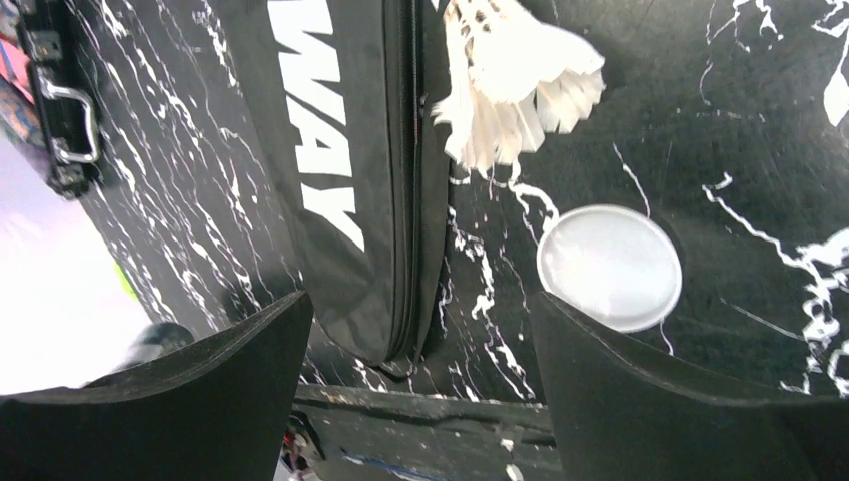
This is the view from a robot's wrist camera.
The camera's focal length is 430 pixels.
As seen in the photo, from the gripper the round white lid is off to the right.
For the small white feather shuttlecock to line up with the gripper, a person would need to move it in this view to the left.
